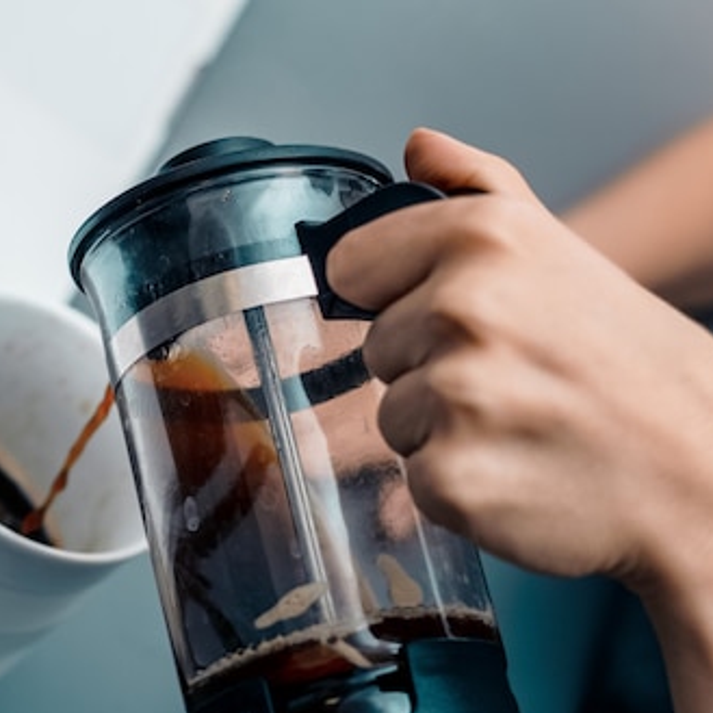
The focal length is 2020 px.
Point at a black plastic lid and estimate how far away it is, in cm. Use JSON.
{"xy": [209, 167], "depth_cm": 44.2}
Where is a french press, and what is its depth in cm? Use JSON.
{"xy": [297, 529], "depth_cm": 45.0}
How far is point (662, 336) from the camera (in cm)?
47.6
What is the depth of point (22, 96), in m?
0.725
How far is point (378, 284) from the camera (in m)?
0.441
